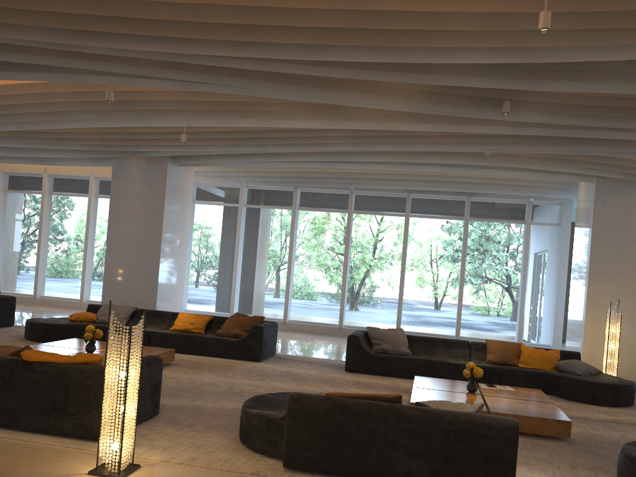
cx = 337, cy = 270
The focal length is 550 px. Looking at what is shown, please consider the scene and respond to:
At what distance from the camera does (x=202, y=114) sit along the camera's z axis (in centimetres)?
796

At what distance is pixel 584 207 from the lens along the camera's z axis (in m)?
10.6

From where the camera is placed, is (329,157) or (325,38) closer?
(325,38)

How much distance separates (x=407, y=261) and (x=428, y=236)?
773mm

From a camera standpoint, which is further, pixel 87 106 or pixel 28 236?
pixel 28 236

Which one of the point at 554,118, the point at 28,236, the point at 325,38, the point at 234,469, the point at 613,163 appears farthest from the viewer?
the point at 28,236

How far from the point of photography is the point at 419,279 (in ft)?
43.1

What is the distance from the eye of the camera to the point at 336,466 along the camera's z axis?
400 centimetres

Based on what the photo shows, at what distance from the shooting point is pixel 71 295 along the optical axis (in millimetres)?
14691

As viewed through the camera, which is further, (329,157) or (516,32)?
(329,157)

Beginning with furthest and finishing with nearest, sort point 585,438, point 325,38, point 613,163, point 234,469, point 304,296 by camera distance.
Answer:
point 304,296 > point 613,163 > point 585,438 > point 325,38 > point 234,469

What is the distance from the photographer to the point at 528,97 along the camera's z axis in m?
6.34

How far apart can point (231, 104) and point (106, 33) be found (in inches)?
99.3

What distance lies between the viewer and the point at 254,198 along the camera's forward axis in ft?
45.5

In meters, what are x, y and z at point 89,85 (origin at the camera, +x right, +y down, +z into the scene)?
(-3.56, -2.66, 7.93)

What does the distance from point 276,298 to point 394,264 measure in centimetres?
305

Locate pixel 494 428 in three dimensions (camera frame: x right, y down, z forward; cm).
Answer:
(109, 110, 383)

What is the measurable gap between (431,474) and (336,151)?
272 inches

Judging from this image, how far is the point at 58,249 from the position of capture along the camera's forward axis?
1478 centimetres

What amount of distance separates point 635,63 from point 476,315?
27.0 feet

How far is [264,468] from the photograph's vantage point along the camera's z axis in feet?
13.5

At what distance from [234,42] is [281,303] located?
8.96 meters

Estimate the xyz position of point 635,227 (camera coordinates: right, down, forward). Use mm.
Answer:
(5349, -775, 9867)
